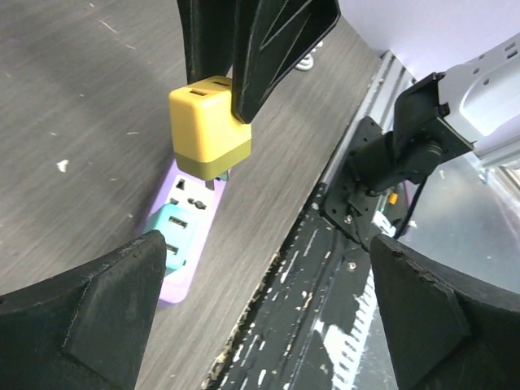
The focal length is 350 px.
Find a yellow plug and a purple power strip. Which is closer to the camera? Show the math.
Yellow plug: pixel (211, 137), depth ≈ 17.4 cm
Purple power strip: pixel (175, 292), depth ≈ 25.0 cm
Compare the depths: 17.4 < 25.0
Answer: yellow plug
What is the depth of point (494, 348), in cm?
6.5
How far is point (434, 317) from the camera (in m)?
0.09
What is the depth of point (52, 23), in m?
0.30
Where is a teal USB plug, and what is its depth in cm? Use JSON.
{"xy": [172, 221], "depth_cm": 22.6}
